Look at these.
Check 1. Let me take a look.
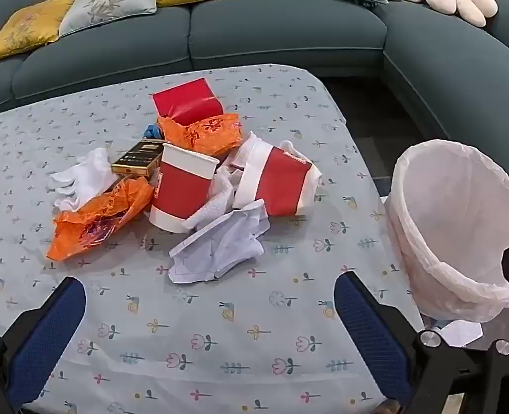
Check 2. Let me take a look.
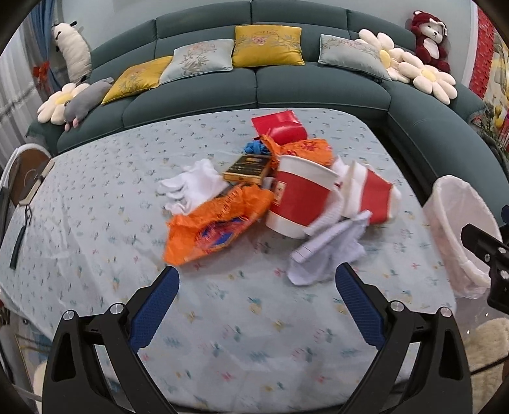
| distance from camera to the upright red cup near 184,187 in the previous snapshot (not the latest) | 0.299 metres. |
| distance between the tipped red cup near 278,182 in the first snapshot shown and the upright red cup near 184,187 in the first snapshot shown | 0.100 metres. |
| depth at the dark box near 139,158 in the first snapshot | 0.363 metres. |
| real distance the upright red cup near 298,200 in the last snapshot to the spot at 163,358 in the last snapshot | 0.237 metres. |
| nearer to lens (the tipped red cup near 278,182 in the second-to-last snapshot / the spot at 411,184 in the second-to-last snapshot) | The tipped red cup near 278,182 in the second-to-last snapshot. |
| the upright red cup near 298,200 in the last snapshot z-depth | 0.213 metres. |
